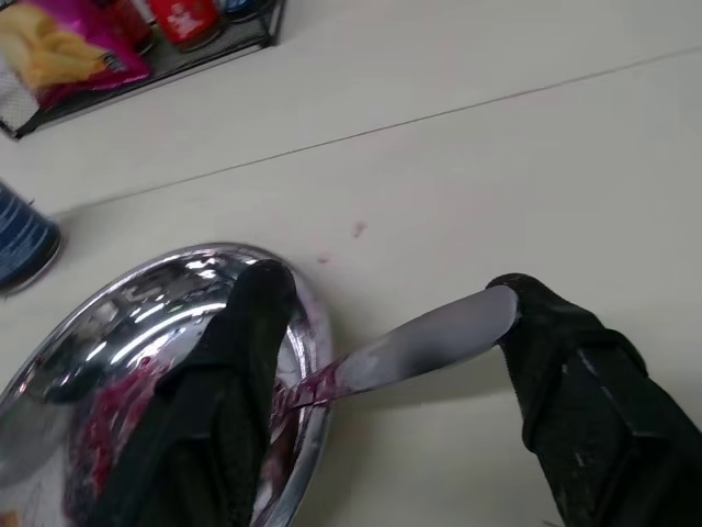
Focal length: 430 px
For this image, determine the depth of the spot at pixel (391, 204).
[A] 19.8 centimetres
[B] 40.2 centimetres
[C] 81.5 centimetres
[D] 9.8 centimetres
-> A
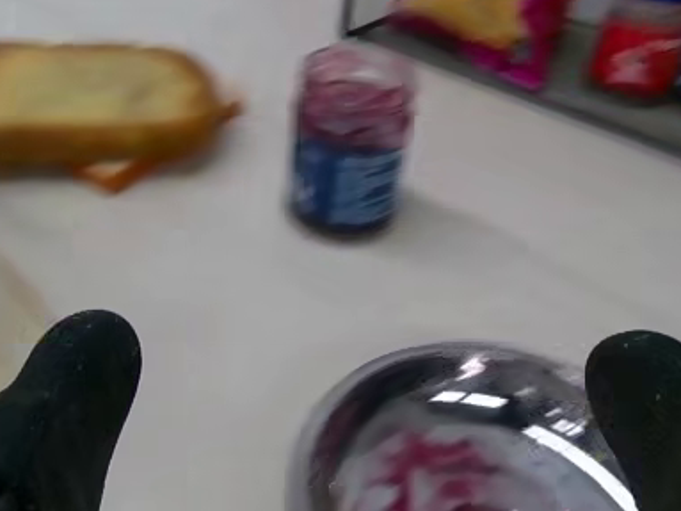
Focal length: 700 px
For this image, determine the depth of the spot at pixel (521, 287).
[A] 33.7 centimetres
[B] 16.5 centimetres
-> A
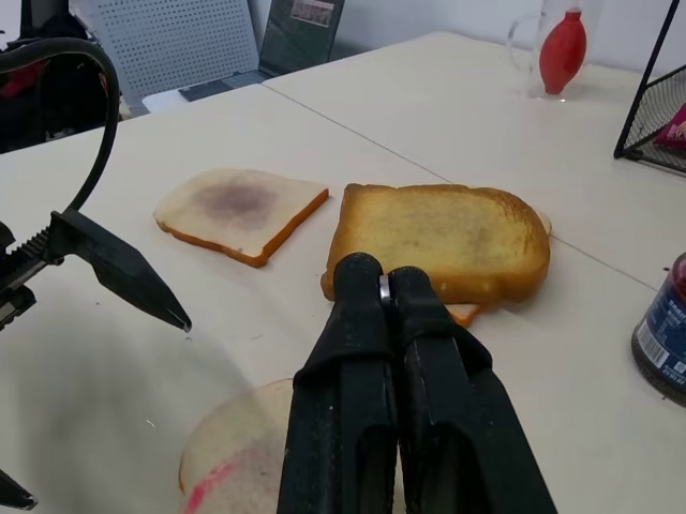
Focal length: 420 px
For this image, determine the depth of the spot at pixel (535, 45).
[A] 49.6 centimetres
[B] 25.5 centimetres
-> A
